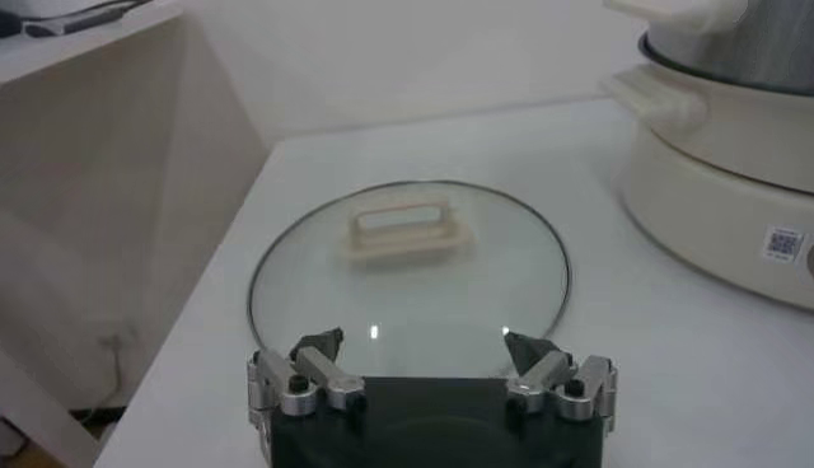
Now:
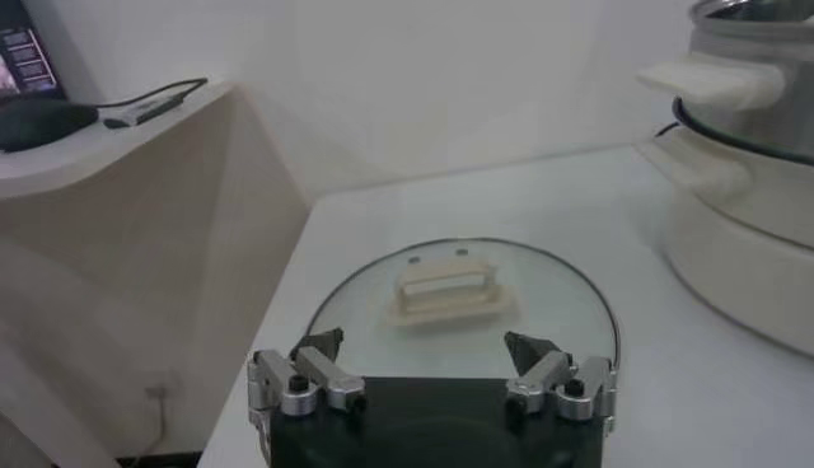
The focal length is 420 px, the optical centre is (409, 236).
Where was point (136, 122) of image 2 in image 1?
[64, 31]
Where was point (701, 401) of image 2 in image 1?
[643, 329]
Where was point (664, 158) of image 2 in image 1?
[625, 89]
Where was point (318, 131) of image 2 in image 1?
[278, 67]
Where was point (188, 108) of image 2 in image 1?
[131, 25]
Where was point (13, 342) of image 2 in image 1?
out of view
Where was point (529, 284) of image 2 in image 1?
[488, 223]
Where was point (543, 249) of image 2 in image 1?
[504, 192]
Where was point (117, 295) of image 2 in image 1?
[61, 240]
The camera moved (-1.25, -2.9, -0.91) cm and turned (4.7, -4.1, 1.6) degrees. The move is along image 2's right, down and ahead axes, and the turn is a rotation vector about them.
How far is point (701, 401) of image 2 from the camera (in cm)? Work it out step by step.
Match in image 1: (643, 329)
Lens distortion: small
With the camera's turn undone = (643, 329) rotated by (-4.7, 4.1, -1.6) degrees = (693, 363)
Disparity in y = 363 - 401 = -38 px
Pixels from centre = 363 - 236 = 127 px
Depth = (focal length * move down - pixels from centre * move ahead) / disparity = (420 * (-2.9) - 127 * (-0.91)) / (-38) = (-1218 - (-115.57)) / (-38) = -1102.43 / (-38) = 29.0 cm
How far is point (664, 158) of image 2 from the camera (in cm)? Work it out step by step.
Match in image 1: (625, 89)
Lens distortion: small
With the camera's turn undone = (625, 89) rotated by (-4.7, 4.1, -1.6) degrees = (654, 115)
Disparity in y = 115 - 158 = -43 px
Pixels from centre = 115 - 236 = -121 px
Depth = (focal length * move down - pixels from centre * move ahead) / disparity = (420 * (-2.9) - (-121) * (-0.91)) / (-43) = (-1218 - 110.11) / (-43) = -1328.11 / (-43) = 30.9 cm
